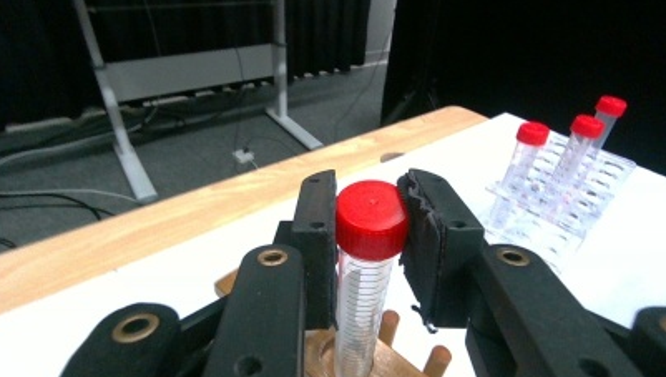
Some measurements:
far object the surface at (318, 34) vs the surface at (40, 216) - The surface at (318, 34)
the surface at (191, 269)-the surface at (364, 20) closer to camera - The surface at (191, 269)
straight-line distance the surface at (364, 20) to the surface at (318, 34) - 0.4 metres
